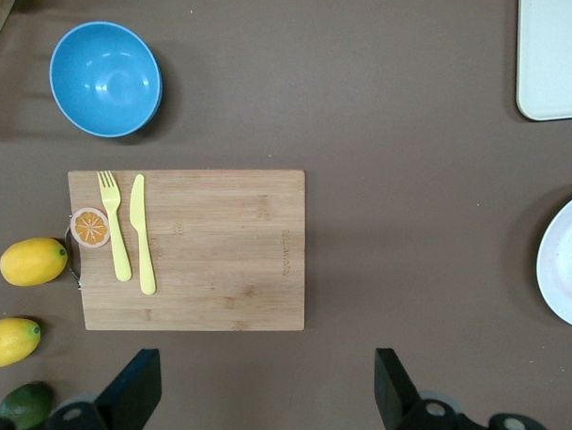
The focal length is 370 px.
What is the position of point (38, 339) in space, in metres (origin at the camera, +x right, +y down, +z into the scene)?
(-0.371, 0.186, 0.546)

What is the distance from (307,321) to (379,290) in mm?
120

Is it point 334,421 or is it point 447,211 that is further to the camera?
point 334,421

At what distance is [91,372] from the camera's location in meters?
0.578

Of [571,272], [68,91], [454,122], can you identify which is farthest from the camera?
[571,272]

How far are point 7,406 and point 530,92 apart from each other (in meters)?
0.869

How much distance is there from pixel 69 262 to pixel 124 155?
0.599 ft

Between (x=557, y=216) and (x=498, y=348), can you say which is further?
(x=498, y=348)

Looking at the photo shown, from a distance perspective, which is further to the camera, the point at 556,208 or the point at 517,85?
the point at 556,208

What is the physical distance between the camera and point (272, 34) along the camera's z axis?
48.9 cm

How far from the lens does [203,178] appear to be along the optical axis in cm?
51.0

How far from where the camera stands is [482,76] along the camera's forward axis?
49.4 cm

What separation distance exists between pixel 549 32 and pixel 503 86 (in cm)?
8.7

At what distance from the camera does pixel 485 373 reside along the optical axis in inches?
22.35

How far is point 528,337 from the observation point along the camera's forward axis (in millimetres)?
557

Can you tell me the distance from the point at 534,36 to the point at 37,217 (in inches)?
29.28

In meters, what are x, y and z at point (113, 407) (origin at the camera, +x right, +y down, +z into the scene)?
(-0.055, 0.061, 0.114)

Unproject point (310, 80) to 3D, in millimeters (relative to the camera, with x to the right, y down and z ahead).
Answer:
(34, -184, 498)

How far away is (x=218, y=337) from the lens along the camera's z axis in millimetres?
562

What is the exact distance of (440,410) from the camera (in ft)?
0.329

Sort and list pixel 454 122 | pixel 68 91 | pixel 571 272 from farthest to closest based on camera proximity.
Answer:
pixel 571 272 > pixel 454 122 > pixel 68 91

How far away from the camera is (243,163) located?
0.518m

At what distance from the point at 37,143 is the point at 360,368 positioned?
58.4cm
